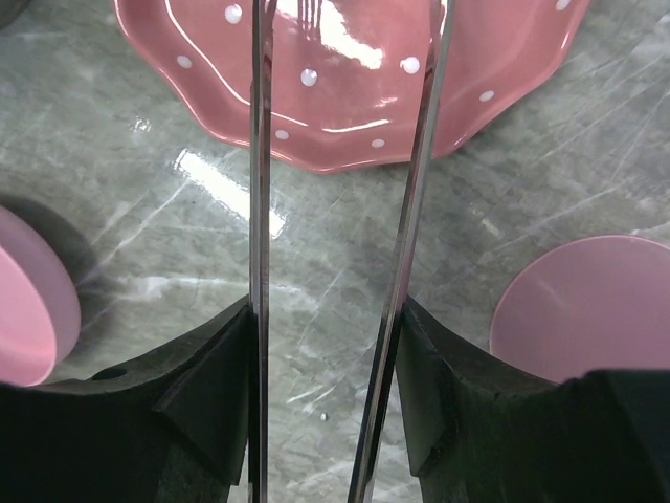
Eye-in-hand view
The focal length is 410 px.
Would the gripper have to move left or right to meet the pink round lid @ column 587, row 308? Return JSON.
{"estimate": "right"}

Distance of the pink round lid @ column 587, row 308 from the lens (centimeters)? Round it. Return JSON.
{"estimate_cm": 20}

Going 19 cm along the direction the fingers point: short of the pink dotted plate @ column 350, row 58 still? Return JSON.
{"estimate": false}

For this frame, decide whether the end effector is aligned with the pink dotted plate @ column 350, row 58 to within 2 cm. Return JSON.
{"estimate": false}

